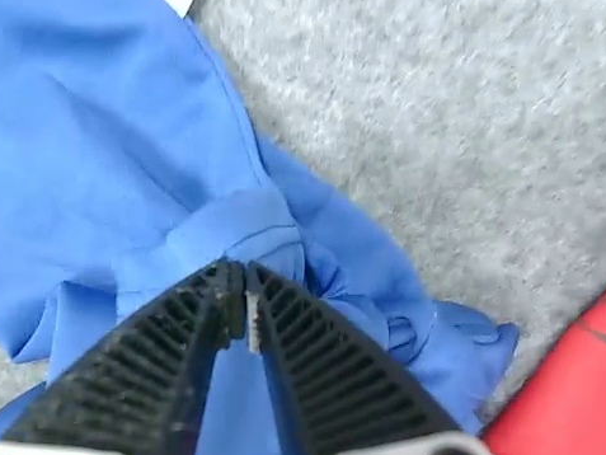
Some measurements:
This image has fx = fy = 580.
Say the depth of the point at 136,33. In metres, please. about 0.176 meters
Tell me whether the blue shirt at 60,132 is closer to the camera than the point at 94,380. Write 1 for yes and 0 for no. 0
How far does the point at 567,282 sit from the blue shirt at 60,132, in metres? about 0.182 meters
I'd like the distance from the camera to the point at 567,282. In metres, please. about 0.211 meters
